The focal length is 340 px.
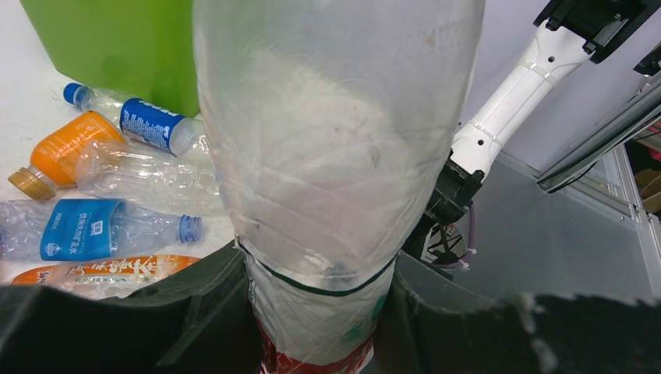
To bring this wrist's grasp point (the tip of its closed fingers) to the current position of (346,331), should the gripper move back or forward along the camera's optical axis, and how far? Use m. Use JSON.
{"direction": "back", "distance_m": 0.065}

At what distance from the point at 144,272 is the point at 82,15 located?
0.32 metres

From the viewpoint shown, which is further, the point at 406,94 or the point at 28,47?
the point at 28,47

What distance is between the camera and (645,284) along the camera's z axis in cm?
61.1

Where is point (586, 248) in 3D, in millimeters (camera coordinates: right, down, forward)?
(482, 108, 623)

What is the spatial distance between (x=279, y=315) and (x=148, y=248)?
1.184ft

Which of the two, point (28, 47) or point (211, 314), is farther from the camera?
point (28, 47)

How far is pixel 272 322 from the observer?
86mm

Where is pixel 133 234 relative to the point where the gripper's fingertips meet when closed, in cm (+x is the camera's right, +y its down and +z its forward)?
(-21.3, 3.2, 22.5)

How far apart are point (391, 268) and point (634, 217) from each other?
90.5cm

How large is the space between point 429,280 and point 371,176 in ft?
0.12

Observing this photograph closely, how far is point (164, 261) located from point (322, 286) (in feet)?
1.09

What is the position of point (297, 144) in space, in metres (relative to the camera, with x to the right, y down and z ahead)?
(-0.006, -0.009, 0.063)

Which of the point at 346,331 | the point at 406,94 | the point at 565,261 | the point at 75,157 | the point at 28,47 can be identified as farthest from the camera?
the point at 565,261

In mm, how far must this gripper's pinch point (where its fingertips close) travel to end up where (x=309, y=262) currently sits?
78

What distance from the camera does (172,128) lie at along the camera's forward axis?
0.44 metres

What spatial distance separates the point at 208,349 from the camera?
0.07 m

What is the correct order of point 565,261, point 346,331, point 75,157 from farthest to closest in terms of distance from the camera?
point 565,261, point 75,157, point 346,331

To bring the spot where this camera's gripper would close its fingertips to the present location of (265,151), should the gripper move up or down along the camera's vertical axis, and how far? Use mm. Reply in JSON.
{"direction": "up", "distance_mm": 24}

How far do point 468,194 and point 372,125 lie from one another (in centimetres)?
36.7

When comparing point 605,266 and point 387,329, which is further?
point 605,266

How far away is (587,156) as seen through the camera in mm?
617

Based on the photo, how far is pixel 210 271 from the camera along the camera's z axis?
0.09 metres

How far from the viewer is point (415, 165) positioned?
2.70 inches

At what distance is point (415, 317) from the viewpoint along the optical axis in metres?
0.06

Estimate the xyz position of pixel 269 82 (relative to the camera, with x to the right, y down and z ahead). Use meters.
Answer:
(-0.011, -0.020, 0.061)

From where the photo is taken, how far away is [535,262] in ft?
1.86
